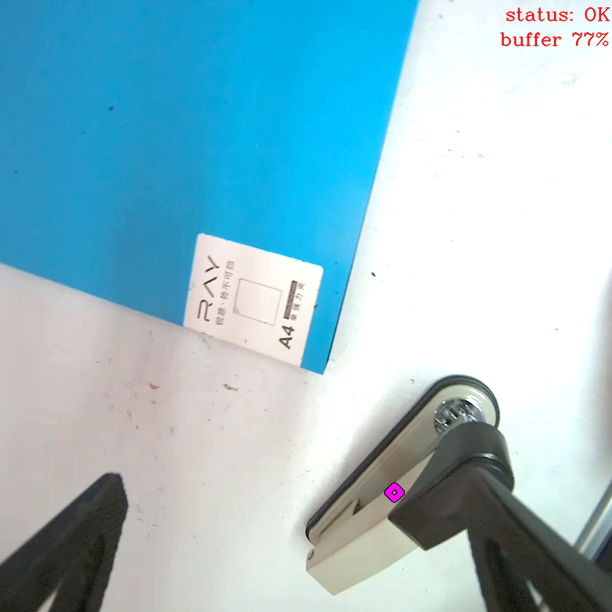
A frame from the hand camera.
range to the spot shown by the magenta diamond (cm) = 18.9
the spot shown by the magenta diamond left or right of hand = right
